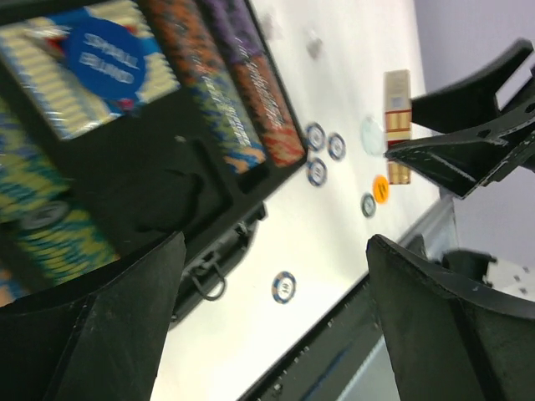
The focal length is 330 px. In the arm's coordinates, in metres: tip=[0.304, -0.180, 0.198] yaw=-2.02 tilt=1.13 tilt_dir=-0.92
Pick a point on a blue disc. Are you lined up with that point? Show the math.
Blue disc: pixel (104, 53)
Where the gripper would land if lowered straight down: (148, 234)
Gap right in the picture ≈ -0.048 m
Gap up in the picture ≈ 0.113 m
Picture right, in the arm's axes = (cos(yaw), sin(yaw)) = (cos(-2.02), sin(-2.02)) = (-0.434, -0.901)
Picture up, in the arm's axes = (-sin(yaw), cos(yaw)) = (0.901, -0.434)
Move = gap right × picture right + gap up × picture up = -0.048 × (-0.434, -0.901) + 0.113 × (0.901, -0.434) = (0.123, -0.006) m
Target = tip + move = (0.304, -0.180) + (0.123, -0.006) = (0.427, -0.186) m
Length of the move = √(0.123² + (-0.006)²) = 0.123 m
Lined up (within 0.02 m)? 0.123 ≥ 0.02, so no
